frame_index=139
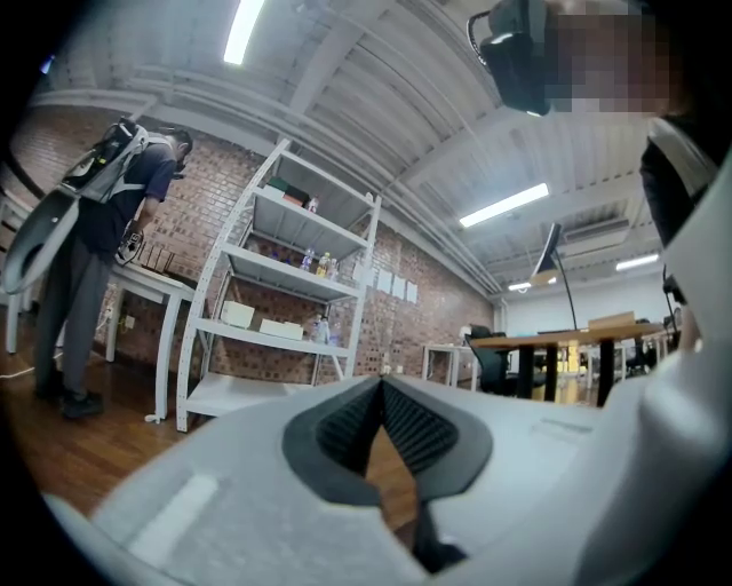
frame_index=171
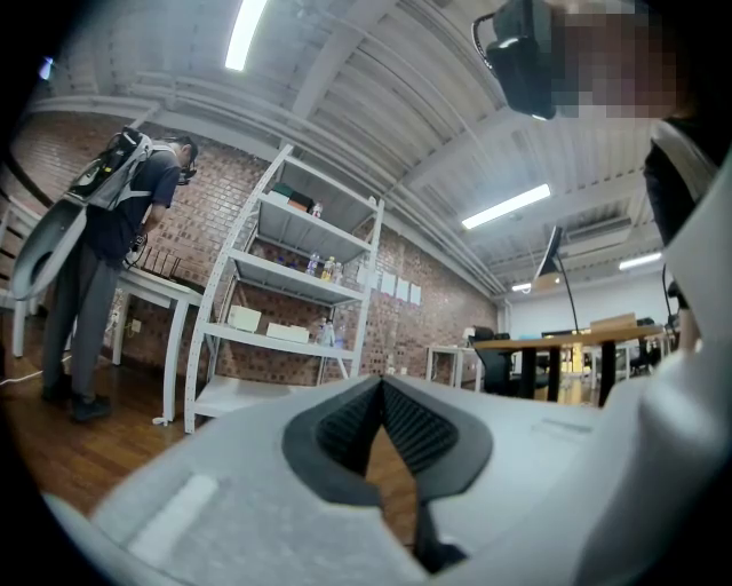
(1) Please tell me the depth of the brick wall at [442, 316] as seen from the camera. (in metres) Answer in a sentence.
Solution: Relative to the camera, the brick wall at [442, 316] sits at a depth of 2.63m.
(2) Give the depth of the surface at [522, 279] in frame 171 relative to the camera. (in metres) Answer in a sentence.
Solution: The surface at [522, 279] in frame 171 has a depth from the camera of 3.52m.
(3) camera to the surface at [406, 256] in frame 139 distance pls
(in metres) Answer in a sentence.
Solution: The depth at the surface at [406, 256] in frame 139 is 2.40m.
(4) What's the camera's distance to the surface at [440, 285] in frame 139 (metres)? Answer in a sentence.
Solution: The distance from the camera to the surface at [440, 285] in frame 139 is 2.80m.
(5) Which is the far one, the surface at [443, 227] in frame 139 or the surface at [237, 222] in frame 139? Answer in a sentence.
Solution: Depth comparison of the surface at [443, 227] in frame 139 and the surface at [237, 222] in frame 139: the farther is the surface at [443, 227] in frame 139.
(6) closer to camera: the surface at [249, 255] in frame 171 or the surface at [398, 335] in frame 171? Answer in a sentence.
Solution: From the camera's viewpoint, the closer of the surface at [249, 255] in frame 171 and the surface at [398, 335] in frame 171 is the surface at [249, 255] in frame 171.
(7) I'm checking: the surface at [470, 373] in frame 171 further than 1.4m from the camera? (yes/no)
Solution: yes
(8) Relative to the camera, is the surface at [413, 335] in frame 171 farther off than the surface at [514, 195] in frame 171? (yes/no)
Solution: yes
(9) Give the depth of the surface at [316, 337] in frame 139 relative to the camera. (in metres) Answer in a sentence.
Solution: The camera sees the surface at [316, 337] in frame 139 at a depth of 1.19m.
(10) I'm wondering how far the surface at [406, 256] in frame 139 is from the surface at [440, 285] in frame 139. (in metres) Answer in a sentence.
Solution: The Euclidean distance from the surface at [440, 285] in frame 139 to the surface at [406, 256] in frame 139 measures 0.89m.
